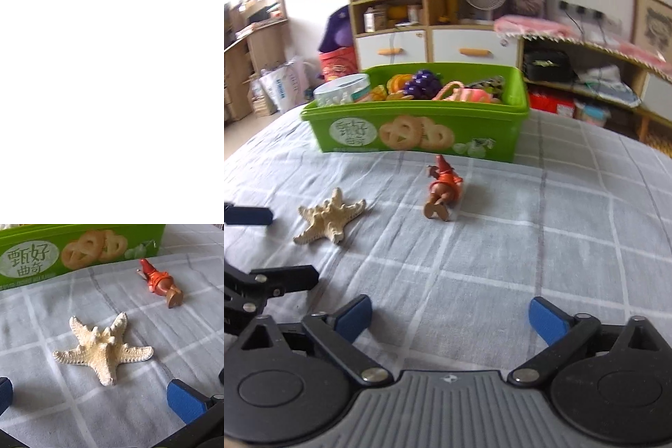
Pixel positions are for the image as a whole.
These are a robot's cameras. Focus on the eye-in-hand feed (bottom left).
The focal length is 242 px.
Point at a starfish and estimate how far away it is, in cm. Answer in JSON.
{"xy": [103, 347], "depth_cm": 16.3}
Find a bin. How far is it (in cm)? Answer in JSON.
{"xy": [34, 260], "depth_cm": 21.9}
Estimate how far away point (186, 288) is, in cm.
25.2
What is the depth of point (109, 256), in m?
0.261
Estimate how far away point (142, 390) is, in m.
0.154
